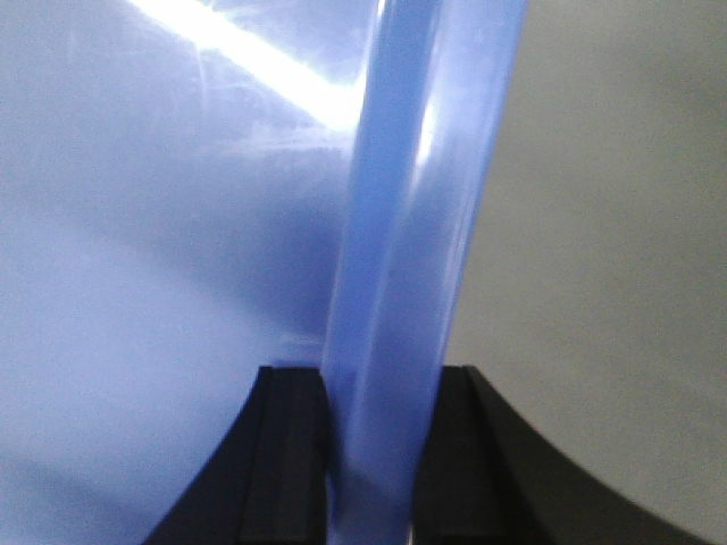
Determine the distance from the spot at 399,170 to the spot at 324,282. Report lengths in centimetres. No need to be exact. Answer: 4 cm.
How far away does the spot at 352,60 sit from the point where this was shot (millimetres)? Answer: 132 mm.
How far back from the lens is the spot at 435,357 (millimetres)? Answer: 92 mm.
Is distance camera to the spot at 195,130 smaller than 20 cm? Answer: Yep.
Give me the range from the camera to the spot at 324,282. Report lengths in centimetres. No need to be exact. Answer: 14 cm.
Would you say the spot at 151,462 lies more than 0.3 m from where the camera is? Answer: Nope.
